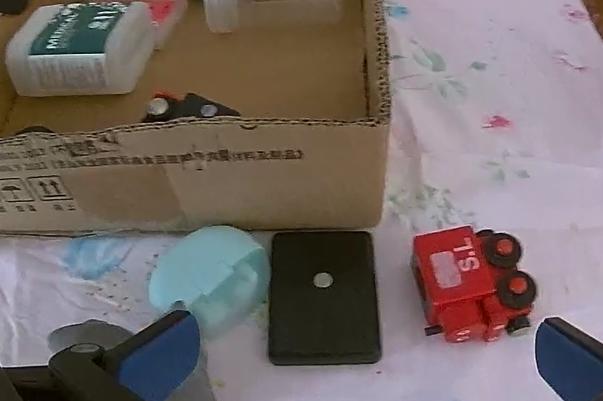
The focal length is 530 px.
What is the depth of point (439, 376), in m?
0.223
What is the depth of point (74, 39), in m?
0.262
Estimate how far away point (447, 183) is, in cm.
28.9
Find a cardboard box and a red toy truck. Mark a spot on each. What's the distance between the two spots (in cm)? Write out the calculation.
Cardboard box: at (302, 161), depth ≈ 21.6 cm
Red toy truck: at (474, 291), depth ≈ 22.0 cm
Offset in the image plane ≈ 9.2 cm
Depth offset = 22.0 - 21.6 = 0.4 cm
Total distance = sqrt(offset in the image plane^2 + depth offset^2) = sqrt(9.2^2 + 0.4^2) = 9.2 cm
